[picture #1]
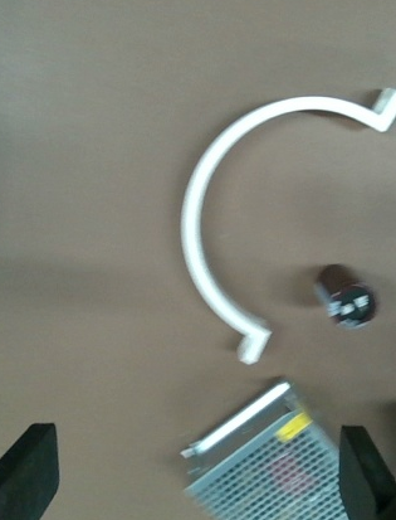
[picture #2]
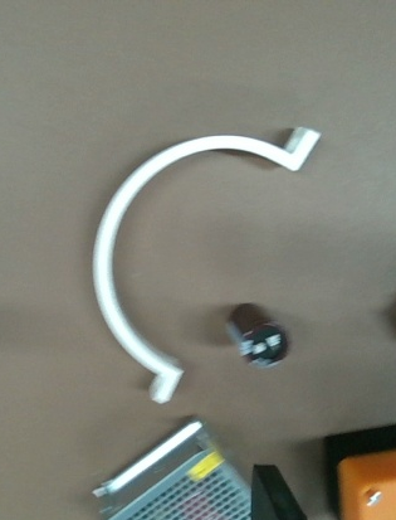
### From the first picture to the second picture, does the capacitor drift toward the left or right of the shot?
left

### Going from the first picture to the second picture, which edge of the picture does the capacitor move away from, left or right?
right

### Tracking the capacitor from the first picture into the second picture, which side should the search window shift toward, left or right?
left

